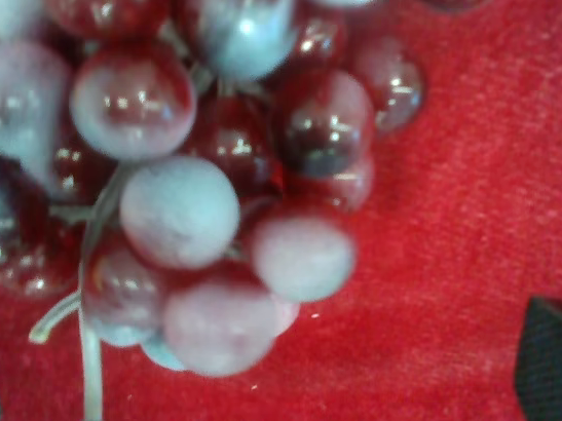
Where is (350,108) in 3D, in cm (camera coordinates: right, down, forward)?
(1.2, -1.8, 11.1)

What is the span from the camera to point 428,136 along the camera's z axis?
0.508 ft

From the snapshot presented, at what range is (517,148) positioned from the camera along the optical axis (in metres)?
0.16

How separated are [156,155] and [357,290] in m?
0.08

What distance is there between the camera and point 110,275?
0.12 metres

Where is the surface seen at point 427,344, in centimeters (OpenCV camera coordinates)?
(4.1, 3.8, 17.6)

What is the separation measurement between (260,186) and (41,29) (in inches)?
1.91

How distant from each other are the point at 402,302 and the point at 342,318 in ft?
0.06

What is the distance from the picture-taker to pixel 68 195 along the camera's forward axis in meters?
0.12

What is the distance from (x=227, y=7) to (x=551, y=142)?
0.312 ft

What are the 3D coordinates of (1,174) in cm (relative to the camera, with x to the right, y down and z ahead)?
(-5.2, -0.7, 12.0)

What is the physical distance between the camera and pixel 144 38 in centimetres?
10.7

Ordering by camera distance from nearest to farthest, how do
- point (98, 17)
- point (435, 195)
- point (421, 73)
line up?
point (98, 17), point (421, 73), point (435, 195)

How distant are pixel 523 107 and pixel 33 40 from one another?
0.11 metres

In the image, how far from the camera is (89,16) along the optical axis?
0.10 m

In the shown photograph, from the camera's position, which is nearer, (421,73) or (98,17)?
(98,17)

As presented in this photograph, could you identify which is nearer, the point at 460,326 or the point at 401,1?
the point at 401,1

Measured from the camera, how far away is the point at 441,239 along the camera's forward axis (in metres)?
0.16

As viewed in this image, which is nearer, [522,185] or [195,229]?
[195,229]

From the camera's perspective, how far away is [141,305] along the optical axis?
4.56 inches

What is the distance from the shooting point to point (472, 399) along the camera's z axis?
18.4 centimetres

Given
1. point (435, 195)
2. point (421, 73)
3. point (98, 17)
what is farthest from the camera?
point (435, 195)

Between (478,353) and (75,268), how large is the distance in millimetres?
112
